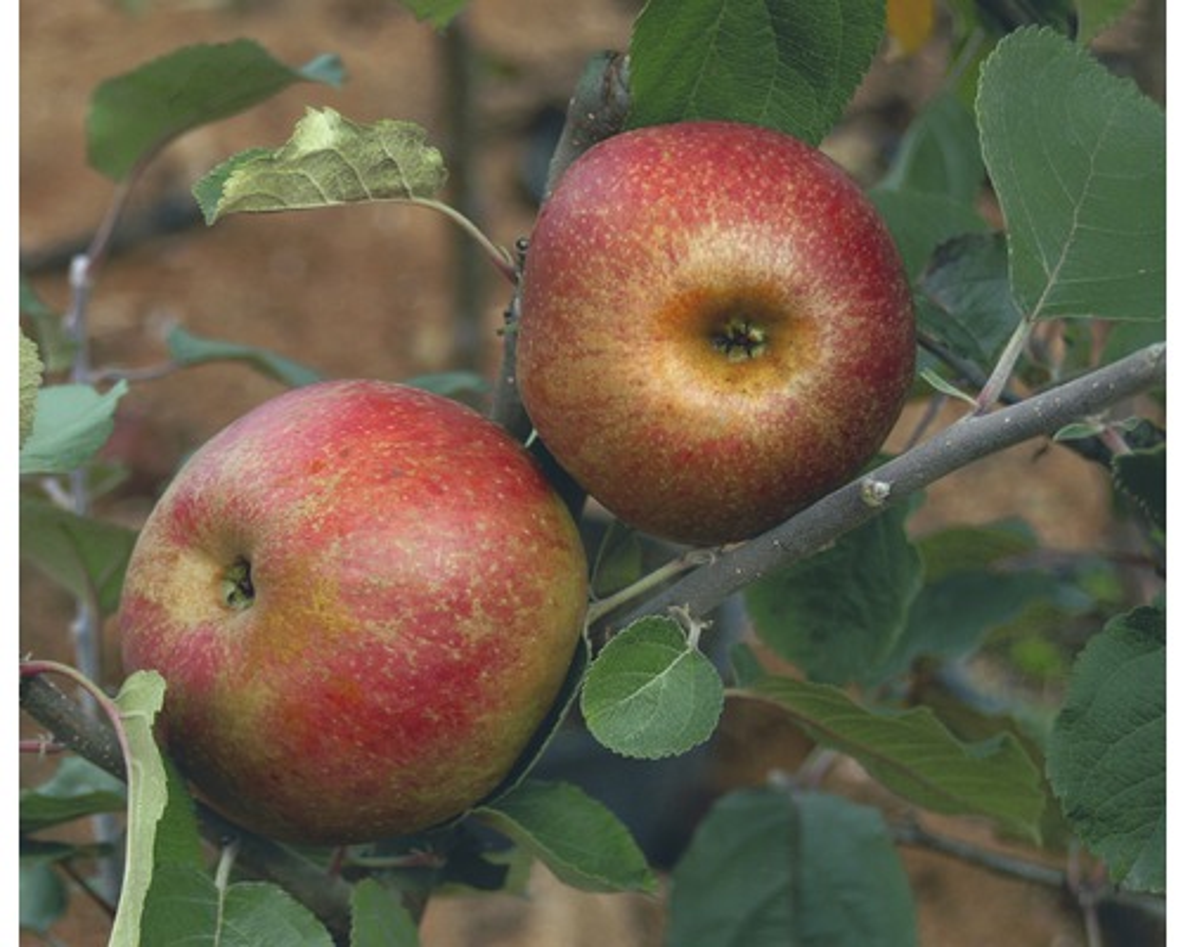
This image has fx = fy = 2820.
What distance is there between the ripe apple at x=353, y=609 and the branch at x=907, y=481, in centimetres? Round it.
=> 9 centimetres
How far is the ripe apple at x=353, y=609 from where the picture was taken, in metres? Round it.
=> 0.45 metres
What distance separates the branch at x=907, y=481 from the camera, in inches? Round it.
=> 18 inches
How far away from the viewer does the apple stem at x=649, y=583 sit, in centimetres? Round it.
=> 48 centimetres
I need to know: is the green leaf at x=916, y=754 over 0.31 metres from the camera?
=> Yes
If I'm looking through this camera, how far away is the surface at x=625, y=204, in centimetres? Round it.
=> 45 centimetres
